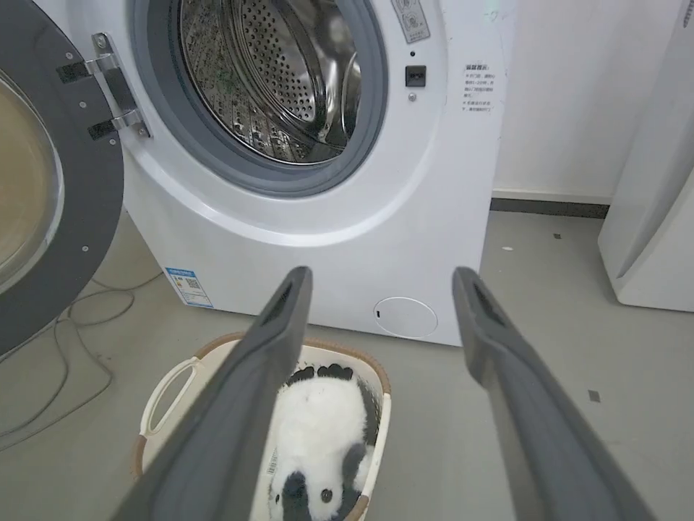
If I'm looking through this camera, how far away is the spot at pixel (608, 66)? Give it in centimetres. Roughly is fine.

roughly 69 centimetres

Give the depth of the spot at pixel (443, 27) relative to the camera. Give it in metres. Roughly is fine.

roughly 0.34 metres

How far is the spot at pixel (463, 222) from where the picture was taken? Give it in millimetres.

roughly 464 millimetres

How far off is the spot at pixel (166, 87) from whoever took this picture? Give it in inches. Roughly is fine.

roughly 20 inches

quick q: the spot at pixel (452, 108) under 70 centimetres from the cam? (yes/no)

yes

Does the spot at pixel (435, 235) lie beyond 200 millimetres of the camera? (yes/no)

yes

